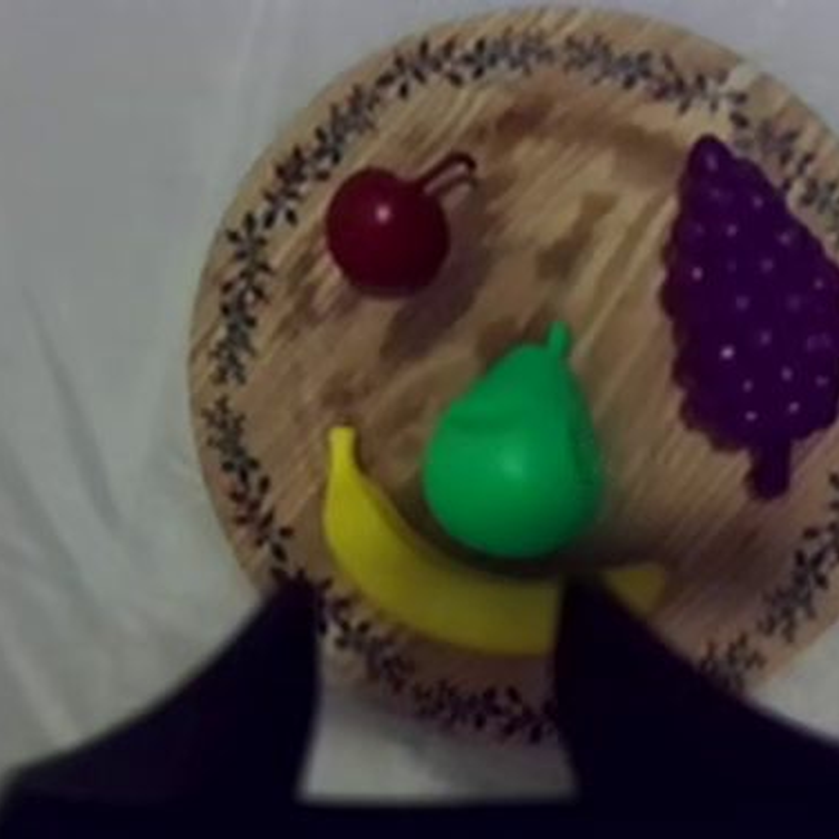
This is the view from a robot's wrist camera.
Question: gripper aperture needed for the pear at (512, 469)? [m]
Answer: Roughly 0.067m

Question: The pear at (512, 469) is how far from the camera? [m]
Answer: Roughly 0.311m

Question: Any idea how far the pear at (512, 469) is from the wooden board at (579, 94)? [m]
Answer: Roughly 0.169m

